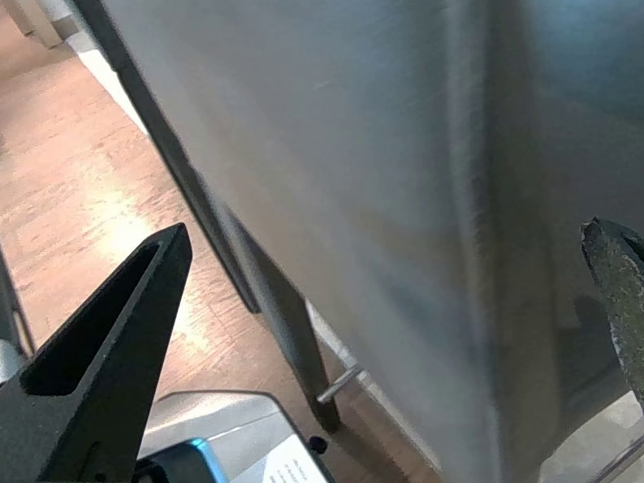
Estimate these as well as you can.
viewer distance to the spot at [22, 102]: 77.6 inches.
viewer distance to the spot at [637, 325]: 3.7 inches.
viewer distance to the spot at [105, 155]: 60.7 inches.
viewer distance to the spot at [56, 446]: 2.6 inches.
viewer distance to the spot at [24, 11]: 86.9 inches.
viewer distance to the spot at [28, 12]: 87.0 inches.
